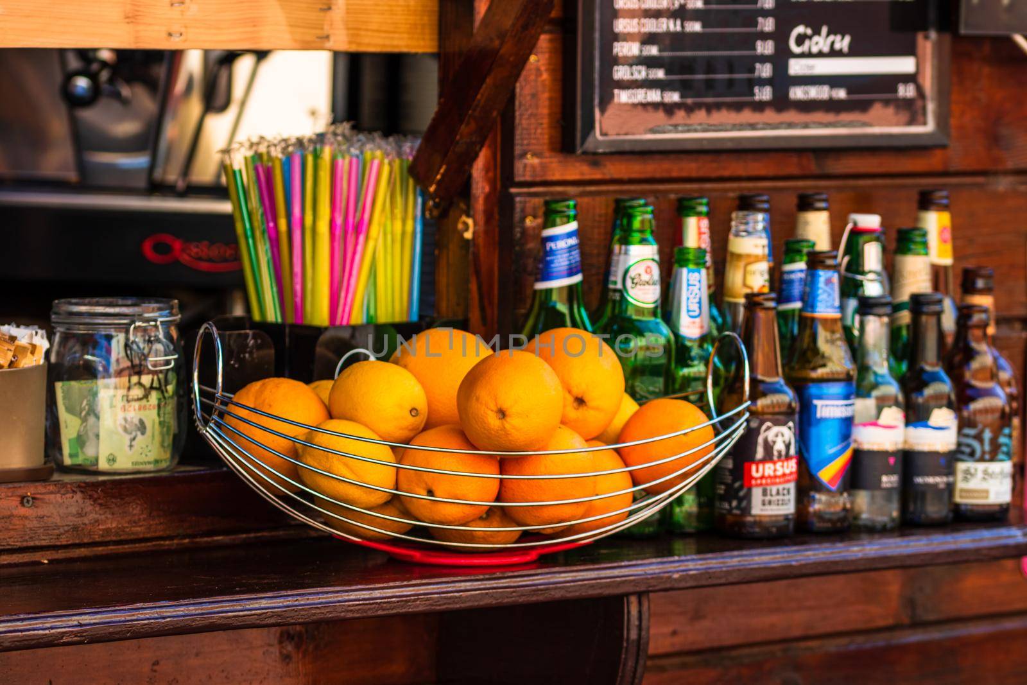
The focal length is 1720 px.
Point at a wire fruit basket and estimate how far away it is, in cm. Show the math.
Position in the image: (414, 528)
Edges: (225, 462), (714, 467)
Apparent span = √((714 - 225)² + (467 - 462)²) = 489 px
Physical span ≈ 37.4 cm
Distance from the camera = focal length × physical span / apparent span = 1720 × 37.4 / 489 = 131.6 cm
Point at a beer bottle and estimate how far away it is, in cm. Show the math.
Position in the image: (821, 400)
Edges: (819, 253), (826, 530)
Apparent span = √((826 - 819)² + (530 - 253)²) = 277 px
Physical span ≈ 23.5 cm
Distance from the camera = focal length × physical span / apparent span = 1720 × 23.5 / 277 = 145.9 cm
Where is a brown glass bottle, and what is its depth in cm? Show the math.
Position in the image: (763, 436)
Edges: (755, 537), (765, 293)
Apparent span = √((765 - 755)² + (537 - 293)²) = 244 px
Physical span ≈ 20.1 cm
Distance from the camera = focal length × physical span / apparent span = 1720 × 20.1 / 244 = 141.7 cm
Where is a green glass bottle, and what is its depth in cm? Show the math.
Position in the image: (690, 373)
Edges: (690, 248), (690, 531)
Apparent span = 531 - 248 = 283 px
Physical span ≈ 24.1 cm
Distance from the camera = focal length × physical span / apparent span = 1720 × 24.1 / 283 = 146.5 cm
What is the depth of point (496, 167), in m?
1.535
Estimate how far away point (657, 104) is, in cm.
153.6
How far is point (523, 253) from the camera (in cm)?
151.7
